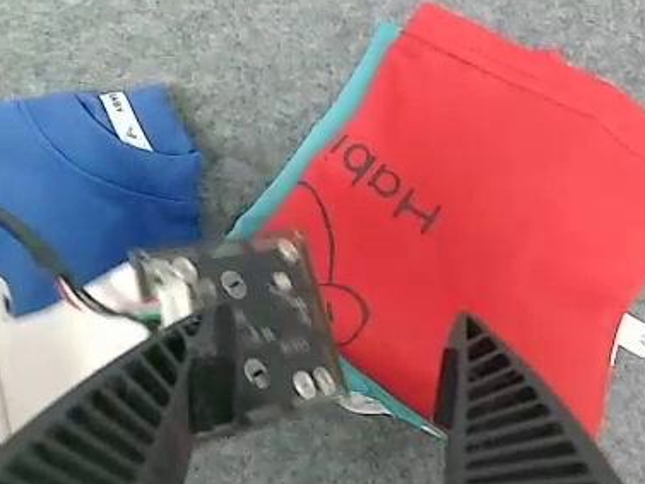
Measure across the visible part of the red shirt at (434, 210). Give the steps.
Real span ≈ 14.9 cm
Edges: (306, 138), (621, 317)
Apparent span = √((621 - 306)² + (317 - 138)²) = 362 px
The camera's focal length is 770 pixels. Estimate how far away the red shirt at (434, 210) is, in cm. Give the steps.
Distance from the camera = focal length · real span / apparent span = 770 · 14.9 / 362 = 31.7 cm
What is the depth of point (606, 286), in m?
0.308
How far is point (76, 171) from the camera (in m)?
0.336
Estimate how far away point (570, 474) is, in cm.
9.1
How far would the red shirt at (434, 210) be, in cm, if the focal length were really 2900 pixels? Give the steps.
Distance from the camera = focal length · real span / apparent span = 2900 · 14.9 / 362 = 119.4 cm
